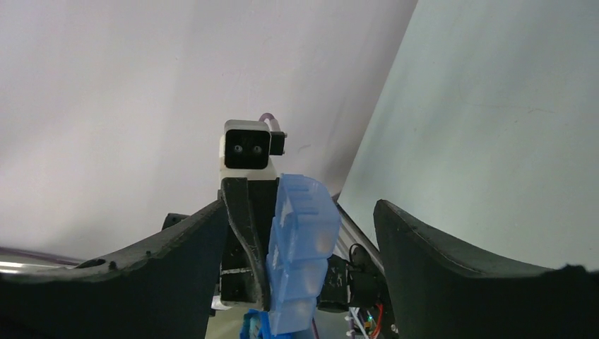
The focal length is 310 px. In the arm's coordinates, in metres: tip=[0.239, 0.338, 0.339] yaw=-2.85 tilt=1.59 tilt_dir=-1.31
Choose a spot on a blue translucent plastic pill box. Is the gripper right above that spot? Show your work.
Blue translucent plastic pill box: at (306, 220)
Going straight down, the gripper lands at: (300, 205)
Offset right in the picture ≈ 0.013 m
Offset up in the picture ≈ -0.016 m
Picture right, in the arm's axes = (cos(yaw), sin(yaw)) = (cos(-2.85), sin(-2.85)) = (-0.958, -0.287)
Picture up, in the arm's axes = (-sin(yaw), cos(yaw)) = (0.287, -0.958)
Move = offset right × picture right + offset up × picture up = 0.013 × (-0.958, -0.287) + (-0.016) × (0.287, -0.958) = (-0.017, 0.012) m
Target = tip + move = (0.239, 0.338) + (-0.017, 0.012) = (0.222, 0.350) m
Distance to move = √((-0.017)² + 0.012²) = 0.021 m
Lined up (within 0.02 m)? 0.021 ≥ 0.02, so no
